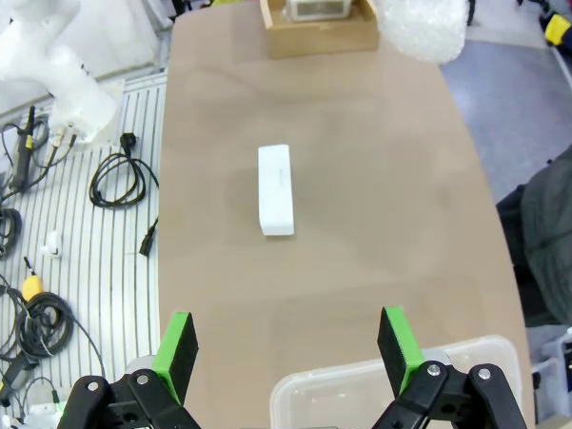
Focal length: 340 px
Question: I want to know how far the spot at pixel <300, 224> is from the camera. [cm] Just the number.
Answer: 55.8

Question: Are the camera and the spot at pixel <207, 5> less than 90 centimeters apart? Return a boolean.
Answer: False

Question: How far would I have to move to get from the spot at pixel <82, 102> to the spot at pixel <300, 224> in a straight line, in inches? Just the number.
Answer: 24.2

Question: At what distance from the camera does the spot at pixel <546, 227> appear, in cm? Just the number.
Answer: 56.6

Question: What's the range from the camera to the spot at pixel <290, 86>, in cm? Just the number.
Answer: 66.8

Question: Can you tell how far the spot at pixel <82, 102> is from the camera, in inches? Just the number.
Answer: 28.3

